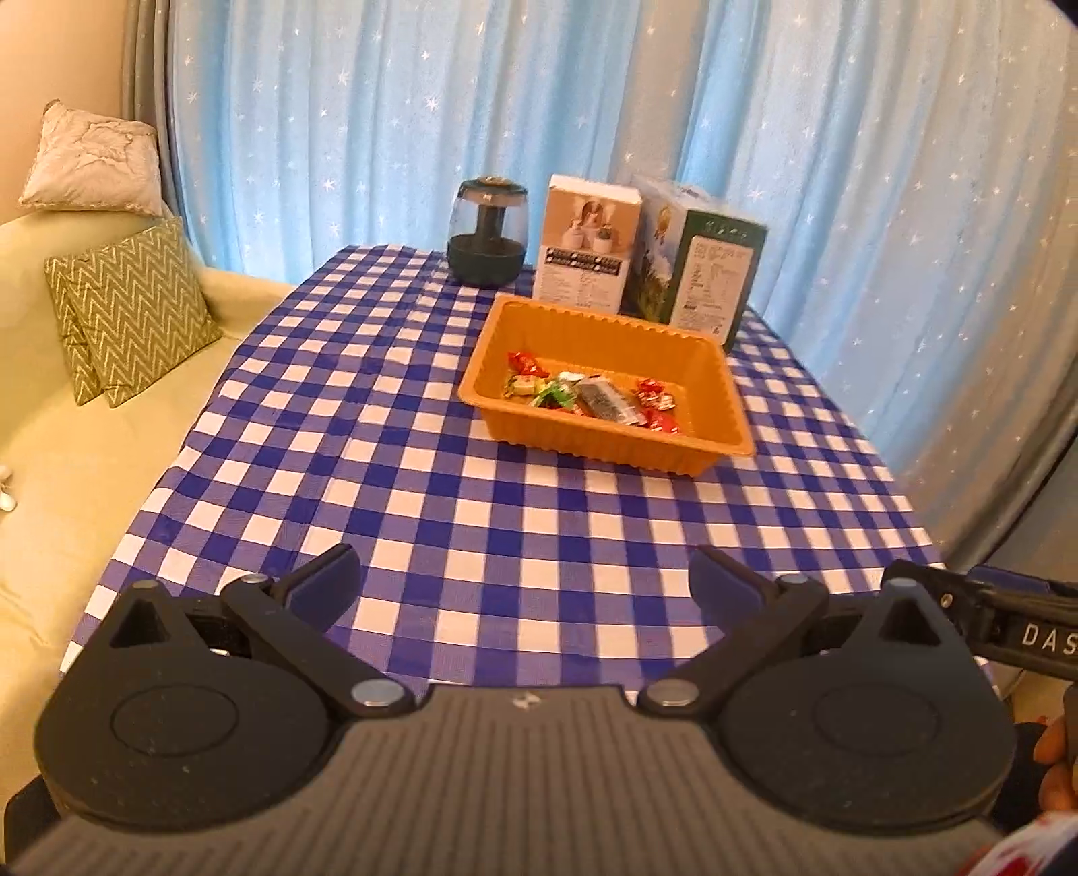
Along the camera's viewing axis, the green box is 60.5 cm out.
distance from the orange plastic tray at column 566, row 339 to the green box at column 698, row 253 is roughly 21.7 cm
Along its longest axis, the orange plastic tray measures 27.6 cm.
